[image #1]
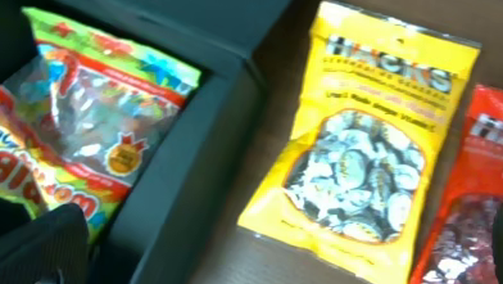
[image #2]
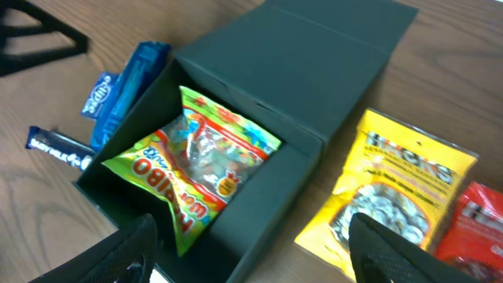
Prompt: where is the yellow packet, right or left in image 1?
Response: Right

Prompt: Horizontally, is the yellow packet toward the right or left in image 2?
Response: Right

